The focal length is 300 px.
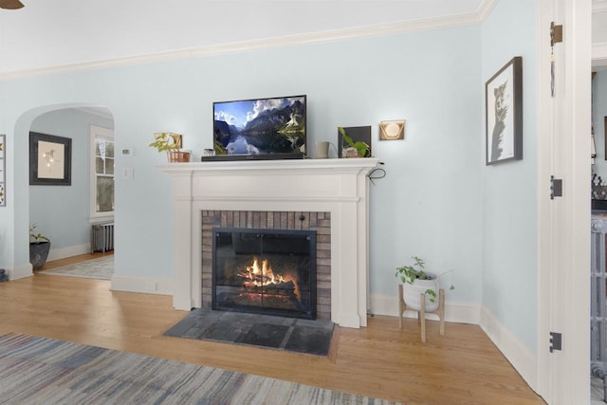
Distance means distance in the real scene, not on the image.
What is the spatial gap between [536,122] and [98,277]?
458 centimetres

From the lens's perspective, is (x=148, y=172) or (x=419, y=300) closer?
(x=419, y=300)

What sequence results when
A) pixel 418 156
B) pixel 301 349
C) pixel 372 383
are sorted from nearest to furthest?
pixel 372 383
pixel 301 349
pixel 418 156

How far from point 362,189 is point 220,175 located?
1269mm

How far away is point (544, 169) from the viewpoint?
5.09 feet

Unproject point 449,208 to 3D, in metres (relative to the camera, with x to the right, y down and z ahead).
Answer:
(1.23, 0.05, 2.52)

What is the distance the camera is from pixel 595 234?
5.48ft

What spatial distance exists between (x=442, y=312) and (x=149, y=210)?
2949 millimetres

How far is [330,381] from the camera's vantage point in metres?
1.73

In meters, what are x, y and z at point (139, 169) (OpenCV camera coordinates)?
(-1.75, -0.36, 3.21)

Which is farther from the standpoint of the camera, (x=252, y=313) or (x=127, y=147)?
(x=127, y=147)

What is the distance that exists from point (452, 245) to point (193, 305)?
2.38 m

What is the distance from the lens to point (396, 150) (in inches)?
102

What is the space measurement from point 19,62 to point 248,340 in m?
3.92

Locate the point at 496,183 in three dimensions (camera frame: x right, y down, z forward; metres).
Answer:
(1.40, -0.14, 2.17)

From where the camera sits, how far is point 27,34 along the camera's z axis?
2.72 metres

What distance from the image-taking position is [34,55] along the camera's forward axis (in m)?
3.15

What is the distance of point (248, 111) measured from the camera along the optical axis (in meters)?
2.73

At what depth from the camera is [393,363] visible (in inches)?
75.0

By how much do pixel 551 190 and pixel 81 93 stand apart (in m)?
4.39

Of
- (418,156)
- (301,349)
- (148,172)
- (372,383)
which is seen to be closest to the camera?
(372,383)

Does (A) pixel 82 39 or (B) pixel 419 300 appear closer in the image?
(B) pixel 419 300

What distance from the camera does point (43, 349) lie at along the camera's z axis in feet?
6.75
